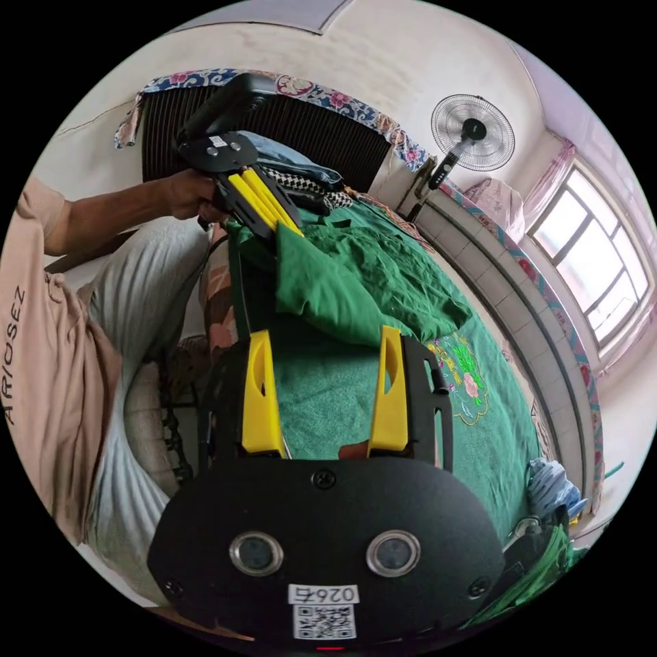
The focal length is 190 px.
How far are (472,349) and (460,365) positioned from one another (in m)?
0.14

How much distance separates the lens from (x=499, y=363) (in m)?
0.61

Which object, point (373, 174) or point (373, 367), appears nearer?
point (373, 367)

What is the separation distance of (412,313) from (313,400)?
13.26 inches

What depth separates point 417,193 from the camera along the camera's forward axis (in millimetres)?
1531

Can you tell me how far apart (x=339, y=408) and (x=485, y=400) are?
49.5 cm

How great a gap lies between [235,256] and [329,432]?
0.43 metres

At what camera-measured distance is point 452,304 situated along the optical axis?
60.6cm

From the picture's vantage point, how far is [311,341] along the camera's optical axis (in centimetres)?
36.3

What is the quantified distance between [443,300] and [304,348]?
0.53 metres

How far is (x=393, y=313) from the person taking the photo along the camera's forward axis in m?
0.47

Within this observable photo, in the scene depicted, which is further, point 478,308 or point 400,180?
point 400,180

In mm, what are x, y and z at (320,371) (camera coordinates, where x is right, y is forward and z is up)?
(-18, 342, -68)

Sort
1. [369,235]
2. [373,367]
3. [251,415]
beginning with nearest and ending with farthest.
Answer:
[251,415], [373,367], [369,235]

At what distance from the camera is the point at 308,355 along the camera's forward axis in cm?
34.7

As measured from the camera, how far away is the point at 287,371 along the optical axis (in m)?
0.32

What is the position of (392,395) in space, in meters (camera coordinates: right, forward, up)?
(0.026, 0.075, -0.025)

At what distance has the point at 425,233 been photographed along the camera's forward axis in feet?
5.38

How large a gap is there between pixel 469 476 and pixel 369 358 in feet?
1.27

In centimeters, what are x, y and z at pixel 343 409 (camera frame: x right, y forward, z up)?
(2.3, 32.1, -13.2)

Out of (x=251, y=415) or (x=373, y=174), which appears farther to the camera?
(x=373, y=174)

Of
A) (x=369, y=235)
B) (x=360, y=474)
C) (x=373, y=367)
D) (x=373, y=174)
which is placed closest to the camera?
(x=360, y=474)

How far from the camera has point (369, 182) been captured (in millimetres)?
1234
